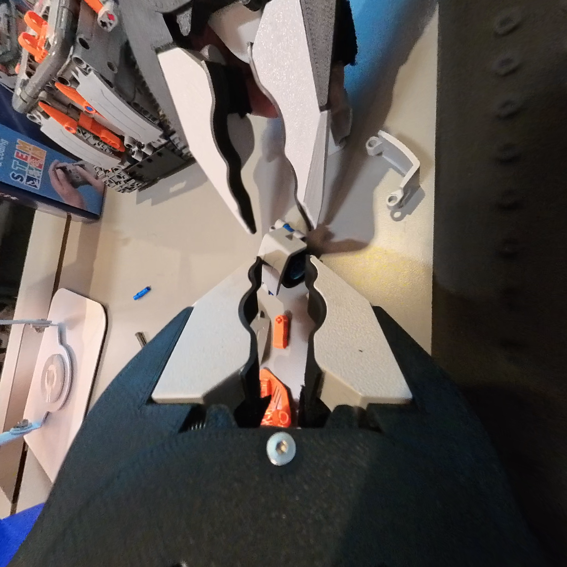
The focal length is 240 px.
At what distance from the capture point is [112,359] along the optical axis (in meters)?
0.274

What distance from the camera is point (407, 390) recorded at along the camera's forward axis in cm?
6.4

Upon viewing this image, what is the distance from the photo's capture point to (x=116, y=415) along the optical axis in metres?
0.059

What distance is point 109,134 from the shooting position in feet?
0.710

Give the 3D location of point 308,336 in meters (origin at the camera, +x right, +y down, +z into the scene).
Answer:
(0.017, 0.037, 0.164)

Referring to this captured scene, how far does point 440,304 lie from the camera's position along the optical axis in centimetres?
12.2

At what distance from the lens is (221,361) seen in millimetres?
72

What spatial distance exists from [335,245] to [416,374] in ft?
0.355

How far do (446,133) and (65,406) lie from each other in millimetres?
472

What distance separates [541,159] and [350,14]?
0.109 metres

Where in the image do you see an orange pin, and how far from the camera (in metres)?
(281, 332), 0.166 metres

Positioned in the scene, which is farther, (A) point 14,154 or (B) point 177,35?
(A) point 14,154

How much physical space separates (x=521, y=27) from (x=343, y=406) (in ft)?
0.613

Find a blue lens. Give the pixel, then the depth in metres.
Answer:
(295, 272), 0.152 metres

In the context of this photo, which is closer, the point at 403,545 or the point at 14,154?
the point at 403,545

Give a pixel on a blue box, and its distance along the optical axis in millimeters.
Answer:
(46,174), 284 millimeters

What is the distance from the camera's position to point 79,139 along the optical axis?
0.202m

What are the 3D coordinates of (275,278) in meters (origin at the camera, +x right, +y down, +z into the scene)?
(-0.005, -0.003, 0.146)

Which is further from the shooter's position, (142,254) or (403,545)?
(142,254)

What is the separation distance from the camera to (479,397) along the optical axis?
0.103m
